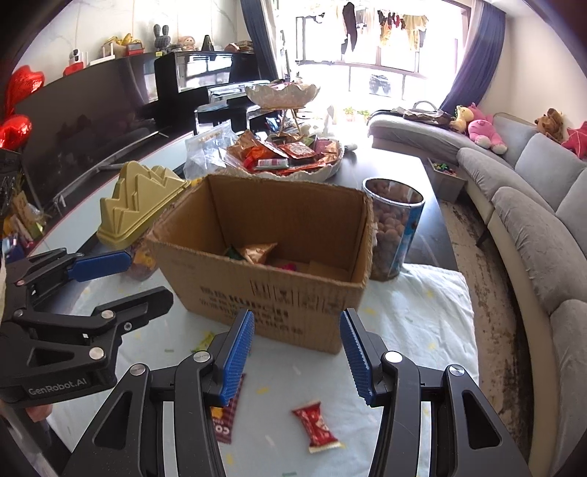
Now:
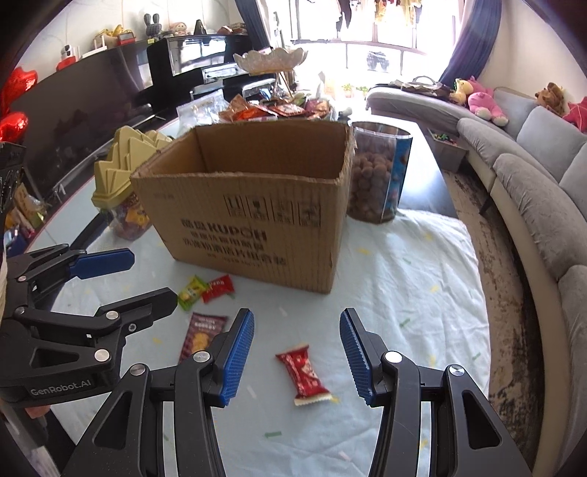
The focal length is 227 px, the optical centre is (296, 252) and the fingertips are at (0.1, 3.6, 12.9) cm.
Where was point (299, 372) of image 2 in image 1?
[313, 426]
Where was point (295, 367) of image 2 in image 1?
[309, 422]
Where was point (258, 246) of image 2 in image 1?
[278, 319]
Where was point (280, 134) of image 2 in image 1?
[296, 195]
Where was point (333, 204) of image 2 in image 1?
[356, 301]
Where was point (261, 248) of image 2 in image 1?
[281, 321]
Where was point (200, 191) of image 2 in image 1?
[225, 271]
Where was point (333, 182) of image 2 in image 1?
[359, 285]
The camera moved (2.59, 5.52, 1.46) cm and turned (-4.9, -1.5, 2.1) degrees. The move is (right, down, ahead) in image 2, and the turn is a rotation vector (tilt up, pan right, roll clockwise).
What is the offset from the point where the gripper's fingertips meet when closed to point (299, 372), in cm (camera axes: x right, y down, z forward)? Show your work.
Match in image 1: (313, 426)
Lens distortion: too large to triangulate
Depth ≈ 18.1 cm
Right of the camera ≈ 0.2 cm
Down from the camera ≈ 10.7 cm
Offset = (right, down, depth) - fingertips = (0.2, 10.7, 18.1) - (0.1, 3.6, 12.9) = (0.1, 7.1, 5.2) cm
Would closing now pinch that exact spot? no
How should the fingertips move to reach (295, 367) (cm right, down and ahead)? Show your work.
Match in image 1: (309, 422)
Lens distortion: too large to triangulate
Depth ≈ 18.5 cm
Right of the camera ≈ -0.1 cm
Down from the camera ≈ 10.3 cm
Offset = (right, down, depth) - fingertips = (-0.1, 10.3, 18.5) - (0.1, 3.6, 12.9) = (-0.2, 6.7, 5.6) cm
Would closing now pinch that exact spot? no
